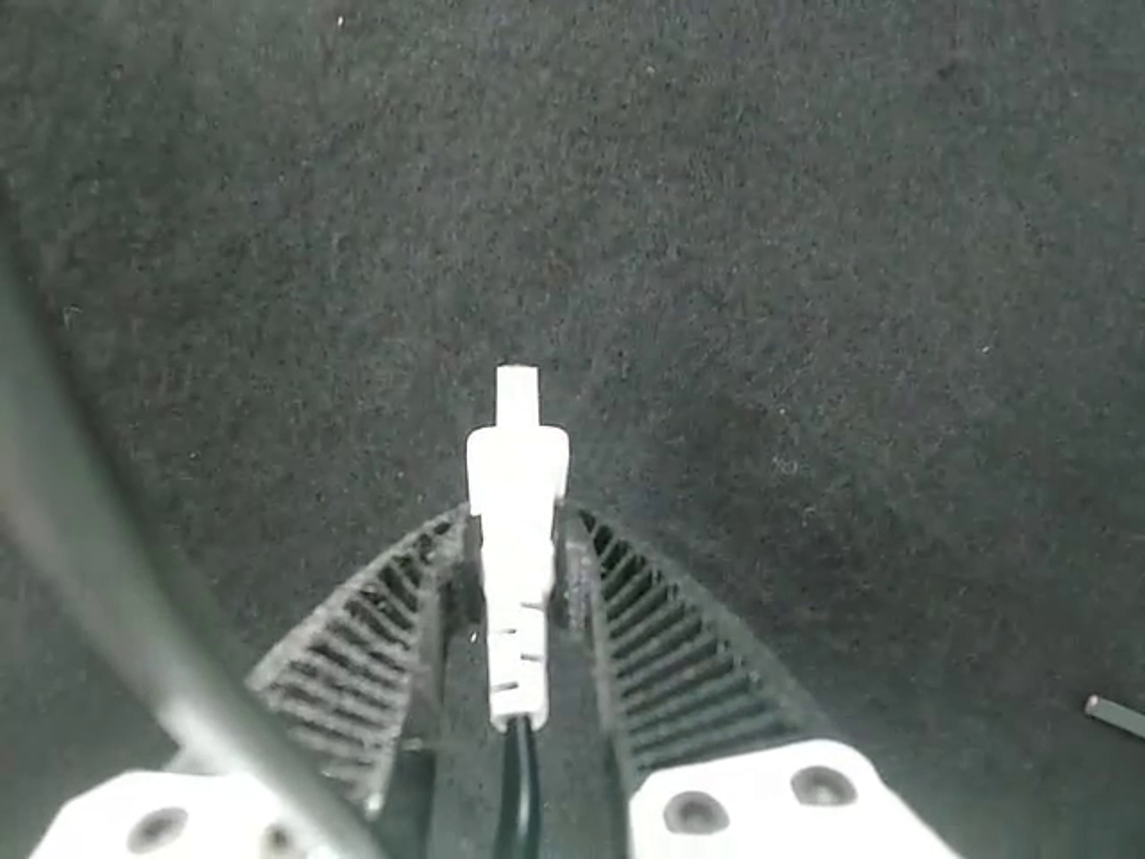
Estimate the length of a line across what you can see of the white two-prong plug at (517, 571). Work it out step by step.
Real size ≈ 5.5 cm
Opposite edges: (517, 365), (517, 716)
Size in pixels = 716 − 365 = 351 px
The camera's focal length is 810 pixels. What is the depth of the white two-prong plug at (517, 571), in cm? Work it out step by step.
Distance = focal length × real size ÷ size in pixels = 810 × 5.5 ÷ 351 = 12.7 cm
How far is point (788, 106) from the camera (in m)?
0.194
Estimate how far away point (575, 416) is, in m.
0.186
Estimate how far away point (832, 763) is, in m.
0.079
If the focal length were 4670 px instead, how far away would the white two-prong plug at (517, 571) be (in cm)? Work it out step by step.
Distance = focal length × real size ÷ size in pixels = 4670 × 5.5 ÷ 351 = 73.2 cm
